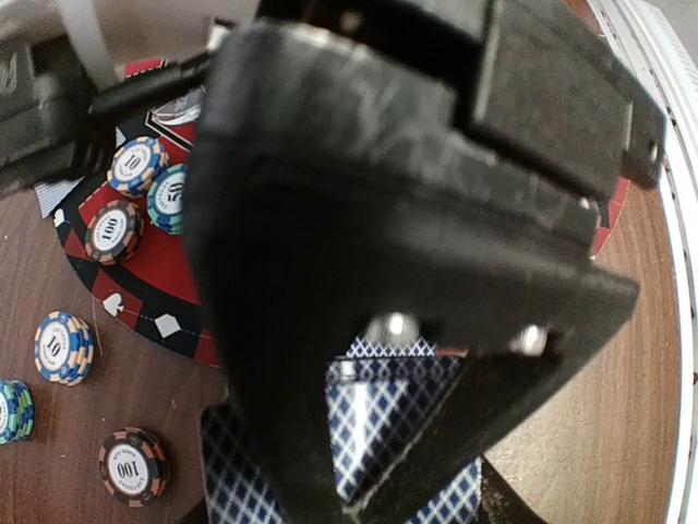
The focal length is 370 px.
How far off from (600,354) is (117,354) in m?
0.26

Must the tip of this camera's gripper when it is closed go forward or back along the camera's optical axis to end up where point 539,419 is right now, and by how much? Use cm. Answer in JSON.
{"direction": "forward", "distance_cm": 6.0}

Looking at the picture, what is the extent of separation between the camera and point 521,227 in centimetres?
3.8

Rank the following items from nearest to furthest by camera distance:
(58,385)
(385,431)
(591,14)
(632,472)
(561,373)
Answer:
(561,373) → (385,431) → (632,472) → (58,385) → (591,14)

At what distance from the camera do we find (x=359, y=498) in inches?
2.65

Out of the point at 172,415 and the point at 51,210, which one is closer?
the point at 172,415

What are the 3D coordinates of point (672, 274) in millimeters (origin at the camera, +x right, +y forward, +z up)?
(197, 173, -1)

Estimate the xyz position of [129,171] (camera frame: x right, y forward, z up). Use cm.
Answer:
(-14.0, 18.9, 6.2)

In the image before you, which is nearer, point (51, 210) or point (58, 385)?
point (58, 385)

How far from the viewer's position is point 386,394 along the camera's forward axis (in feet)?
0.24

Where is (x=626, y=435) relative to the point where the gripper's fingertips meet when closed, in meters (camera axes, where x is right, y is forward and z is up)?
(0.141, 0.053, -0.033)

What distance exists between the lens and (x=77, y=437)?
0.15 meters

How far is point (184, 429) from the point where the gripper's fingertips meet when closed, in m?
0.11

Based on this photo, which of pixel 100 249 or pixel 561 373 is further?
pixel 100 249

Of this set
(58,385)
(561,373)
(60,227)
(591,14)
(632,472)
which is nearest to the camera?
(561,373)

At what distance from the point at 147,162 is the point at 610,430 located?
0.988 feet

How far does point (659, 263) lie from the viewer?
0.575ft

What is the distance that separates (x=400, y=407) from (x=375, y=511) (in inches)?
0.90

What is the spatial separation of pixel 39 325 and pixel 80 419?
0.235 ft

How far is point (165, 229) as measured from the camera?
7.21 inches

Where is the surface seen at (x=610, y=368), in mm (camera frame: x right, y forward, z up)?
(133, 159, -50)

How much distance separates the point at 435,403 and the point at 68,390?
0.705 feet

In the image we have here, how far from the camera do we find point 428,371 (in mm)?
76

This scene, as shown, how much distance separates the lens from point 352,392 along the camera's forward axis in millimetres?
74

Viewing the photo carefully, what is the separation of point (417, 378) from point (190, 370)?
0.447 ft

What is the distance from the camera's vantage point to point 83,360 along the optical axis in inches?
6.26

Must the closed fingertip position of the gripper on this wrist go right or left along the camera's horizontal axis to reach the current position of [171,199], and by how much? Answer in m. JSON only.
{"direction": "left", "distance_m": 0.105}
